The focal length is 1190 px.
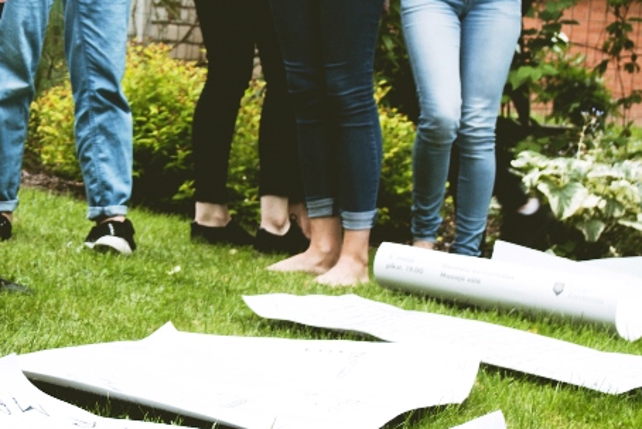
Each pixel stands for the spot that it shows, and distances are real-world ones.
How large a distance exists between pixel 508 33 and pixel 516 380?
5.47 feet

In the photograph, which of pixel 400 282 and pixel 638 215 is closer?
pixel 400 282

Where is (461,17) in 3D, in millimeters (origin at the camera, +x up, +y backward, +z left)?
(650, -3999, -461)

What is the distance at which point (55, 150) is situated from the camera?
5.66 meters

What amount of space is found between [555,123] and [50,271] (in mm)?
3833

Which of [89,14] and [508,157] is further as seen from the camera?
[508,157]

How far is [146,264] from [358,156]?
2.40ft

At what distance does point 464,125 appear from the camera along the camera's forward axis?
401 centimetres

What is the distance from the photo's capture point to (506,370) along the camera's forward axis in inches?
107

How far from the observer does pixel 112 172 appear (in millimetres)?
3756

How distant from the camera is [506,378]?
2622mm

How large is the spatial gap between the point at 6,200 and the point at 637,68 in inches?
162

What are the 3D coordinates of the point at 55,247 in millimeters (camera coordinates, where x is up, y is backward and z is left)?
(-103, -3716, 842)

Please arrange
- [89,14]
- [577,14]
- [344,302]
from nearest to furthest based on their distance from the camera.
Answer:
1. [344,302]
2. [89,14]
3. [577,14]

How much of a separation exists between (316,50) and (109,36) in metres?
0.65

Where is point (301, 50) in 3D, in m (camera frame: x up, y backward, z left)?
(0.51, -3.69, 0.06)

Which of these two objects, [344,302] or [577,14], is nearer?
[344,302]

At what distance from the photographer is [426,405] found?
220cm

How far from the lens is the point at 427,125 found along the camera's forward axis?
390 cm

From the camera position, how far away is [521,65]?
19.3 ft

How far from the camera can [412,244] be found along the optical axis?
425cm

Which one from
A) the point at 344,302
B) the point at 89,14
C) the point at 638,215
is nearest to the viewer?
the point at 344,302

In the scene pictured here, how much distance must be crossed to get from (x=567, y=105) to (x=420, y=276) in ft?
9.32
